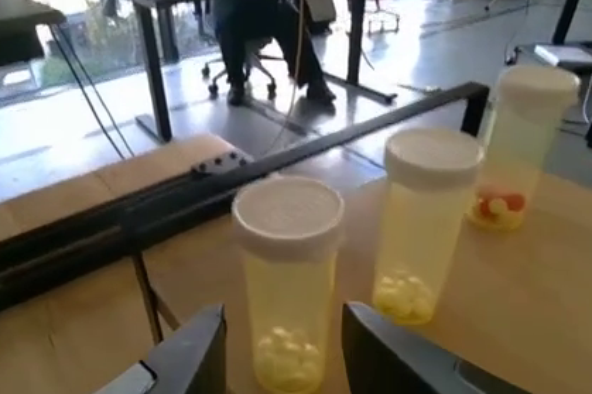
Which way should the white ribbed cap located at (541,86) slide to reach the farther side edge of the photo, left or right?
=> Left.
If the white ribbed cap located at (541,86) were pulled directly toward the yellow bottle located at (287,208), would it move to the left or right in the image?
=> Left.
